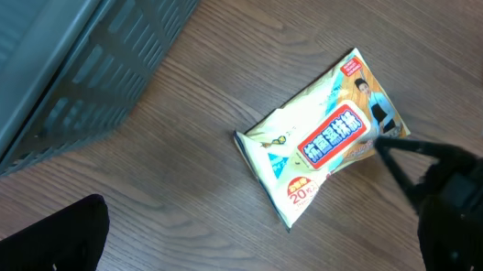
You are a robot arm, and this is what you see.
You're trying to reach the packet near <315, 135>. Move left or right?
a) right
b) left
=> a)
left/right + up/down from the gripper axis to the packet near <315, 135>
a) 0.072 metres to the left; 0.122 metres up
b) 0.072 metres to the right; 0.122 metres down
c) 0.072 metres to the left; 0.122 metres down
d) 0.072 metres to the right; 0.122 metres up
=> b)
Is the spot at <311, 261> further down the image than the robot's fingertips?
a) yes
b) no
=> a)
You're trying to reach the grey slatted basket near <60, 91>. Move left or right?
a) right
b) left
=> b)
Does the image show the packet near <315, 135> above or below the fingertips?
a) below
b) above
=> b)
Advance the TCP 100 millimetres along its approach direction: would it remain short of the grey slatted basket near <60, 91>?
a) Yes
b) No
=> b)
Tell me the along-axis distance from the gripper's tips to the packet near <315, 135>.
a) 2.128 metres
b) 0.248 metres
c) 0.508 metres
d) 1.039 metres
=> b)
